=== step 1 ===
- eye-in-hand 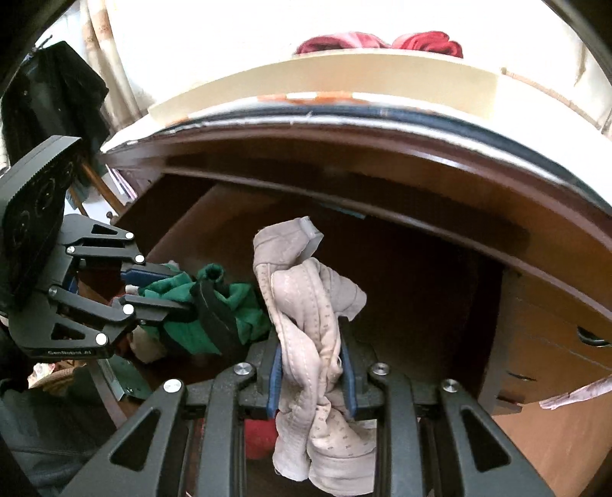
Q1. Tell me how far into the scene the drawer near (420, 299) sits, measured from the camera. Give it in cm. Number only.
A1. 19.3

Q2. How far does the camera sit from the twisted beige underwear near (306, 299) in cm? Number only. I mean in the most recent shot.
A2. 9.9

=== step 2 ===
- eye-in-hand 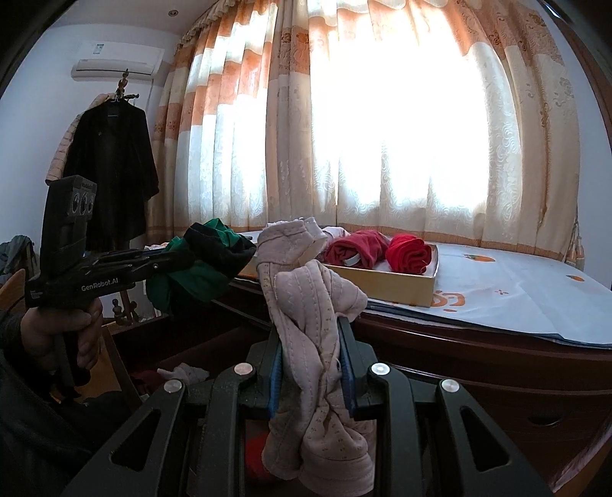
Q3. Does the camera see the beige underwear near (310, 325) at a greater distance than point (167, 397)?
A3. yes

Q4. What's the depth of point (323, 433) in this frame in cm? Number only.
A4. 7.7

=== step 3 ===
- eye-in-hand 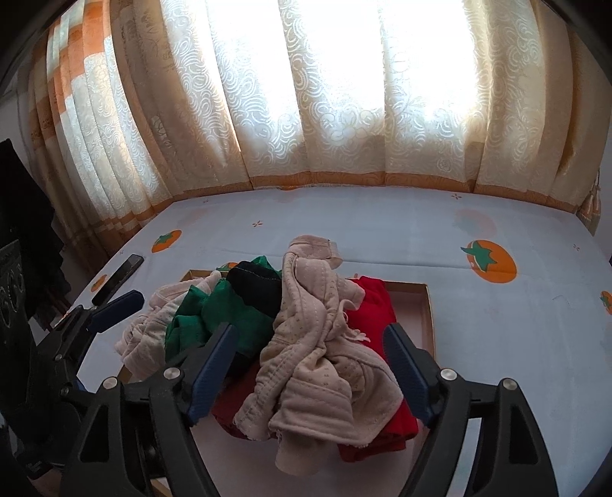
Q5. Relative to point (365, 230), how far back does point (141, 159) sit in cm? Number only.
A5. 20.7

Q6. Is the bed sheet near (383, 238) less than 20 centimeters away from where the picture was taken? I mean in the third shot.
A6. no

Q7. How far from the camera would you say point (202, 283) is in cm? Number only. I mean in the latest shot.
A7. 24.5

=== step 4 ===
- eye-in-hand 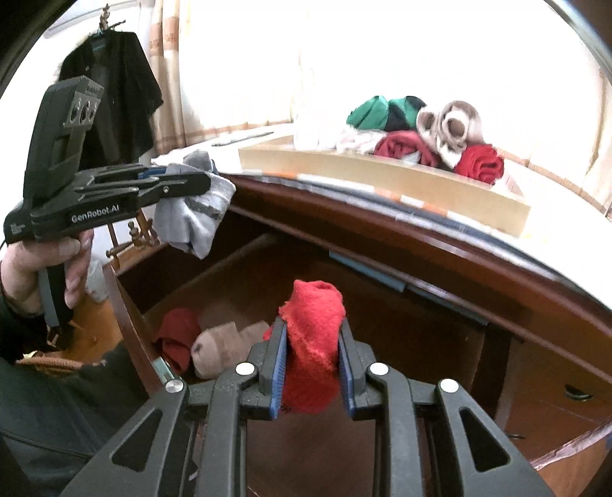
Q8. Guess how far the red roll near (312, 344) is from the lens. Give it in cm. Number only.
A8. 9.6

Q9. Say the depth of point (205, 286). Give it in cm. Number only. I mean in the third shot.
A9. 24.5

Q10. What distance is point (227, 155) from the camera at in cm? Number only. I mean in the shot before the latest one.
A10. 48.7

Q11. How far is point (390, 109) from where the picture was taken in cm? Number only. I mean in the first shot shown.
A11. 8.6

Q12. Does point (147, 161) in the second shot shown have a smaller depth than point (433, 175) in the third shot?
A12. no

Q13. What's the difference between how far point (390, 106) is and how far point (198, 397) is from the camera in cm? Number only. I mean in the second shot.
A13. 52.9

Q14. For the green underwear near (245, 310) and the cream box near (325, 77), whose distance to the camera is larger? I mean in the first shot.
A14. green underwear

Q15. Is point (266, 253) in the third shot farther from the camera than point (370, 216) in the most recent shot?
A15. yes

